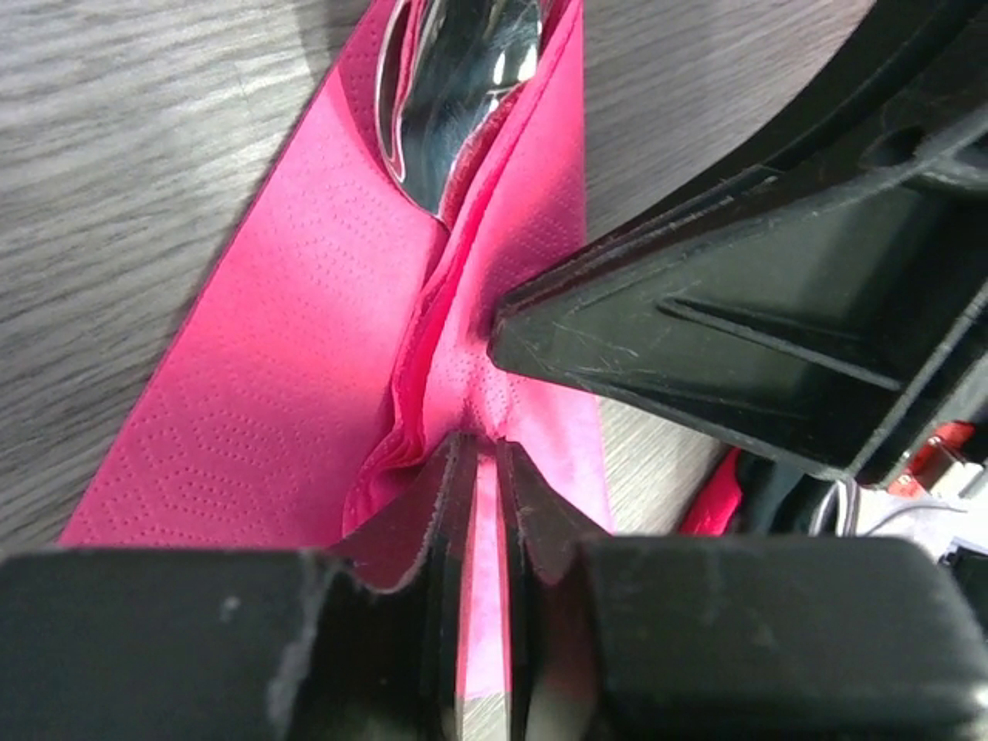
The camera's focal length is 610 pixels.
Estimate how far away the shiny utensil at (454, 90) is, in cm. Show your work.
Real size ≈ 2.4 cm
Opposite edges: (383, 51), (496, 114)
Size in pixels = sqrt((496 - 383)^2 + (114 - 51)^2) = 129 px
Depth = focal length * real size / size in pixels = 610 * 2.4 / 129 = 11.3 cm
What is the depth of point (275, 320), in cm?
10.9
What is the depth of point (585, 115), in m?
0.146
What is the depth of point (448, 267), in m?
0.127
